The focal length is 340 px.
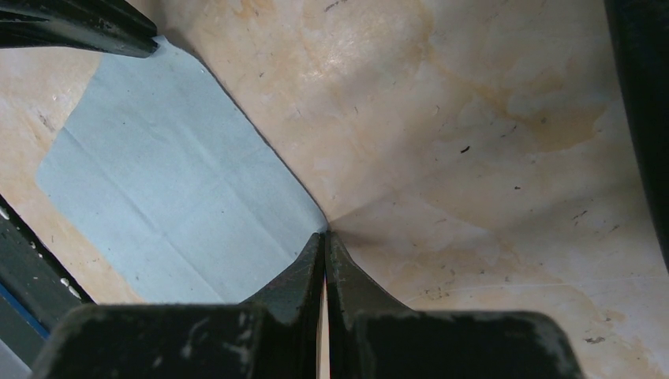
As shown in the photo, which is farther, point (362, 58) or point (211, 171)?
point (211, 171)

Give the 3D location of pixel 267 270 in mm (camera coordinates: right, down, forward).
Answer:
(-34, 39, 169)

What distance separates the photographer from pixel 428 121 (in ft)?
0.39

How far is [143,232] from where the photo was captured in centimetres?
18.4

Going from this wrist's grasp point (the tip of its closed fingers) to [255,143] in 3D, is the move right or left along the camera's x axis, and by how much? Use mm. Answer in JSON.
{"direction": "left", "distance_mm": 29}

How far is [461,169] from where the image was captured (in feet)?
0.40

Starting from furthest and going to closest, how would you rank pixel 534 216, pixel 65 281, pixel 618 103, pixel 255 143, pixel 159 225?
pixel 65 281
pixel 159 225
pixel 255 143
pixel 534 216
pixel 618 103

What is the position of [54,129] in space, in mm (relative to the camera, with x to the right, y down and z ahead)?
(-144, -32, 174)

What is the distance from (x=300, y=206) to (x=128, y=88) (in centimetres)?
9.3

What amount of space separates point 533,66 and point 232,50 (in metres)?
0.10

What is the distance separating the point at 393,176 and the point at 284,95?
5.2cm

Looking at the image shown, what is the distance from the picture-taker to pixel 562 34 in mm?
99

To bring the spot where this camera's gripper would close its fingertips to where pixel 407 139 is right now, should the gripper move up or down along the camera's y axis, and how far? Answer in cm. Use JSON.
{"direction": "up", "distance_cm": 4.0}

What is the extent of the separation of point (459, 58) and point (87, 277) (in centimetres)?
24.8

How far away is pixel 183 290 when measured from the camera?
19.4 centimetres

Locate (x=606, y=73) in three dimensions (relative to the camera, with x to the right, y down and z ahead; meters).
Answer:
(0.081, -0.035, 0.100)

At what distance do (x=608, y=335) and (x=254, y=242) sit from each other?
153 mm

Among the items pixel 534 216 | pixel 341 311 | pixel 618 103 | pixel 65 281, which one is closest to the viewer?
pixel 341 311

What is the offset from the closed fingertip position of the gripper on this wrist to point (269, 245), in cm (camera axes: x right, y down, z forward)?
(-2.7, 0.5, 1.4)

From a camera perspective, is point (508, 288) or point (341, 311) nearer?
point (341, 311)

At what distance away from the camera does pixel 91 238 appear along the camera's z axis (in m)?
0.20

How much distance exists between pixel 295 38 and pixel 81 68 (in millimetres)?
106

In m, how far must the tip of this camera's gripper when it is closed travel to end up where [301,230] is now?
0.01

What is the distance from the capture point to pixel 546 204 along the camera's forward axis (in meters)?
0.12

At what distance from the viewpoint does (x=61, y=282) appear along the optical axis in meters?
0.23

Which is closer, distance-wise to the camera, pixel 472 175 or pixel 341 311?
pixel 341 311

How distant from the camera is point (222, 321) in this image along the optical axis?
0.03 m
